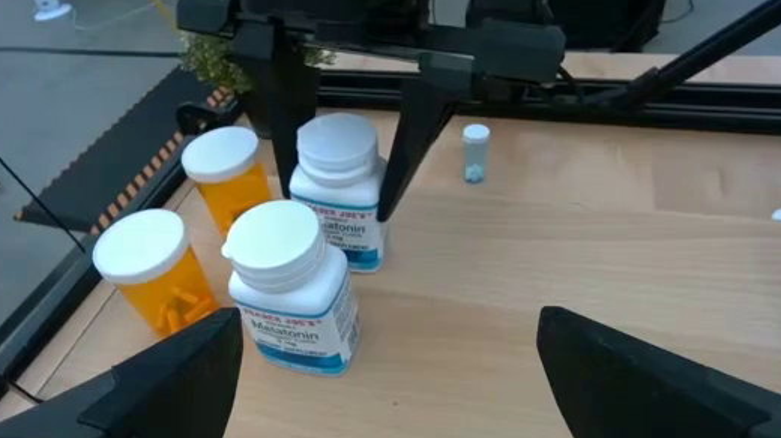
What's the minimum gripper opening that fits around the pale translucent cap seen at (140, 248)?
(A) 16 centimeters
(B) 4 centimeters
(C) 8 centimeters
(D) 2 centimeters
(B)
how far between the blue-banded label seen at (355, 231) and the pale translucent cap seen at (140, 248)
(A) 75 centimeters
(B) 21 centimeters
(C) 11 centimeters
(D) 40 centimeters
(C)
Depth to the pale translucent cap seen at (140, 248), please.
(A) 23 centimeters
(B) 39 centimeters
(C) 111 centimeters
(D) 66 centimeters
(A)
